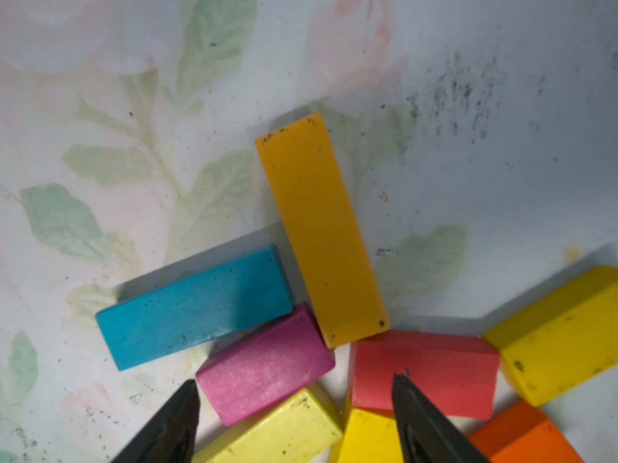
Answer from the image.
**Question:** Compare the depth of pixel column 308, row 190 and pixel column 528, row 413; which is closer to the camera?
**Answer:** pixel column 308, row 190

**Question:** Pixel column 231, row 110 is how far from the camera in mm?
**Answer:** approx. 120 mm

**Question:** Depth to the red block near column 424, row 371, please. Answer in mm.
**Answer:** approx. 119 mm

